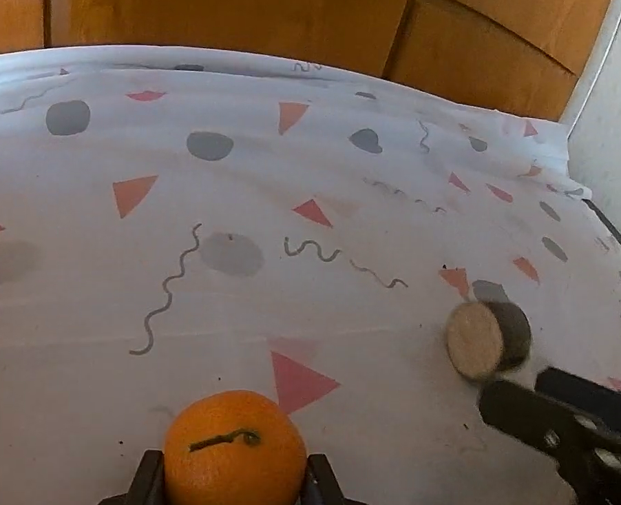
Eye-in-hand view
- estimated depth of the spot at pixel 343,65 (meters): 0.477
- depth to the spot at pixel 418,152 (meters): 0.375
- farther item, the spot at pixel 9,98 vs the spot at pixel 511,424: spot at pixel 9,98
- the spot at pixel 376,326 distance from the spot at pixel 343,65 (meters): 0.389
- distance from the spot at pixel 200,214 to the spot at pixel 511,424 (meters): 0.173
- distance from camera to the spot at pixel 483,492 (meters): 0.135
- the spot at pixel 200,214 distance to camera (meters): 0.214
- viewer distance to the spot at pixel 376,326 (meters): 0.189
